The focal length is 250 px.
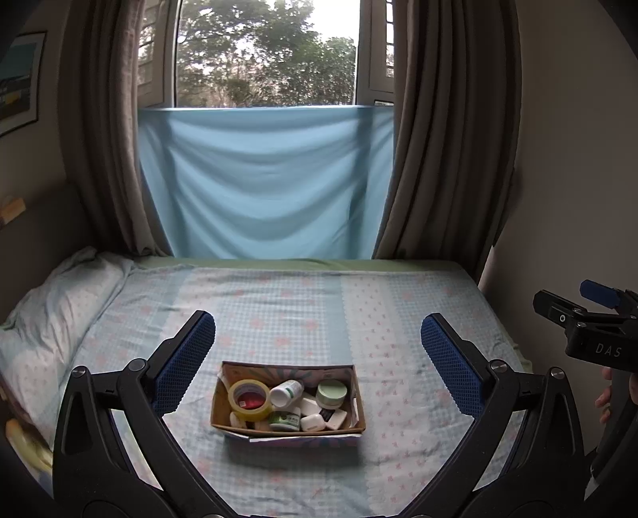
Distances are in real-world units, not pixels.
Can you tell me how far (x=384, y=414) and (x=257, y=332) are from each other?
45.5 cm

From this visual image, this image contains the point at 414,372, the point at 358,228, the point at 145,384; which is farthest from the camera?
the point at 358,228

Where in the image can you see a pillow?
[60,303]

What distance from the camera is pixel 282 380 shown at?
0.54 meters

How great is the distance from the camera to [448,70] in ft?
2.02

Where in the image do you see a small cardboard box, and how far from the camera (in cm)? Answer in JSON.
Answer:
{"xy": [357, 395], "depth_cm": 47.2}

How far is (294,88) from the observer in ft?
2.76

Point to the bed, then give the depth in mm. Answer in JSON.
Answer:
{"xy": [399, 319], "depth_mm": 789}

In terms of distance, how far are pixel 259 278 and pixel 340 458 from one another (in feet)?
2.35

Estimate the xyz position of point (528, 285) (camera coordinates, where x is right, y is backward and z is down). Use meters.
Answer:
(0.841, -0.707, 0.130)

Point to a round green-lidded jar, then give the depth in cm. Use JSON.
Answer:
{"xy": [332, 393], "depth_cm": 51.4}

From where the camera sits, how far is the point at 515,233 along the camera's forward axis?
809mm

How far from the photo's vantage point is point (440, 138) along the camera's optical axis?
772 millimetres

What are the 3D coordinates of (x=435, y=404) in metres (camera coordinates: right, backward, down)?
(0.314, -0.512, 0.408)

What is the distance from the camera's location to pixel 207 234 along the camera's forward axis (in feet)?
3.49

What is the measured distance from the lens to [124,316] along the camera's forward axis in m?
0.71

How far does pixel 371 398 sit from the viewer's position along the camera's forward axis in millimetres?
552

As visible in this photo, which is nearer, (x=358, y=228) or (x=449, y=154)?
(x=449, y=154)

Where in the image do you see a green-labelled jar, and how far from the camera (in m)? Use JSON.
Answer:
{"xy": [284, 421], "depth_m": 0.432}

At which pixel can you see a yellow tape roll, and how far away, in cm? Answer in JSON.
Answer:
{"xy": [249, 399], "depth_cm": 48.4}

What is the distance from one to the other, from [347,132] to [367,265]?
573 mm

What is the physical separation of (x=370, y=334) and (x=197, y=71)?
1.24 meters

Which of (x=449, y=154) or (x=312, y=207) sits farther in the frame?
(x=312, y=207)
